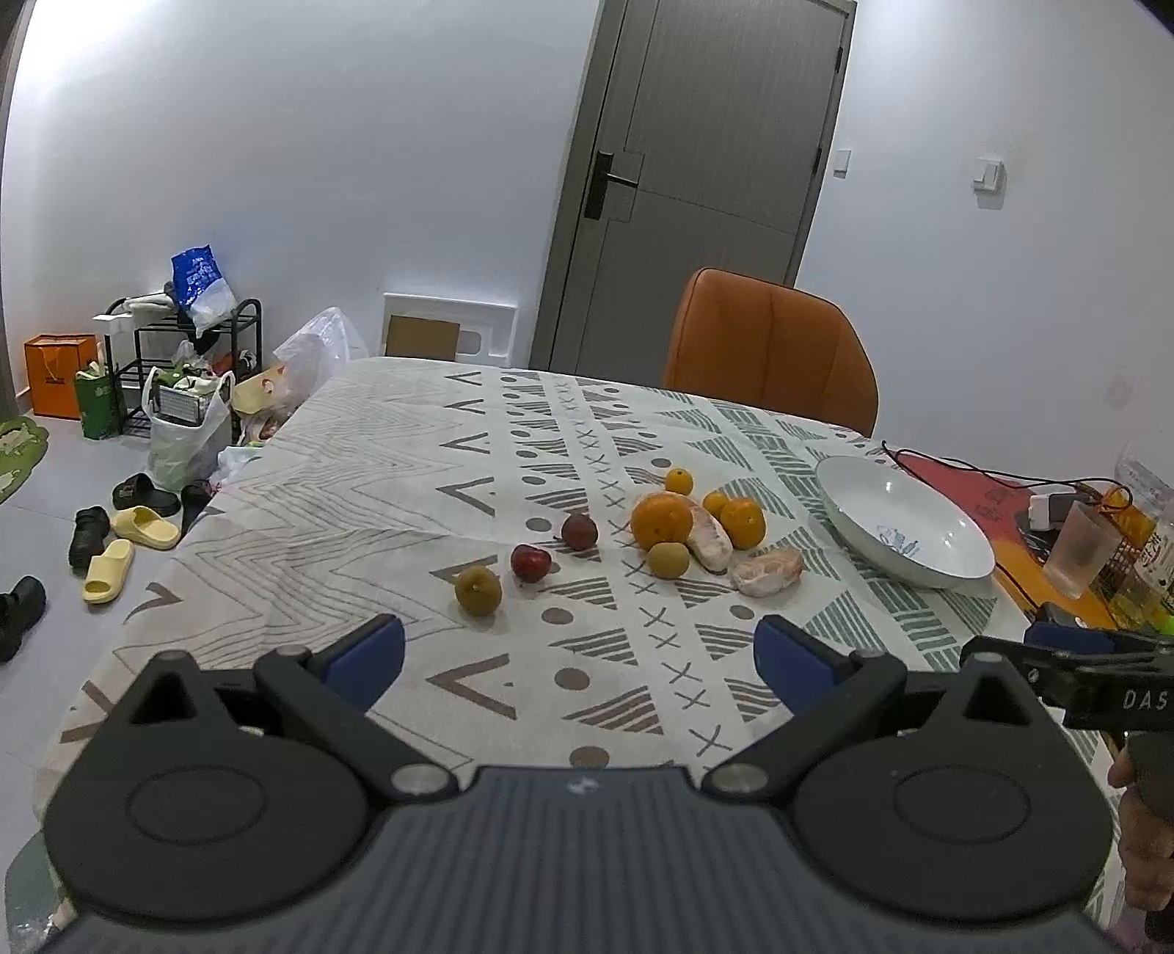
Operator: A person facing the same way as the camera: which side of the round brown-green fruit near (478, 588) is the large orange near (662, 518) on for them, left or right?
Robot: right
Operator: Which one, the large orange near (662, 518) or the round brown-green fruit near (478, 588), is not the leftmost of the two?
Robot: the large orange
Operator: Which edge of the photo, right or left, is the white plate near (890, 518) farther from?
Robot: left
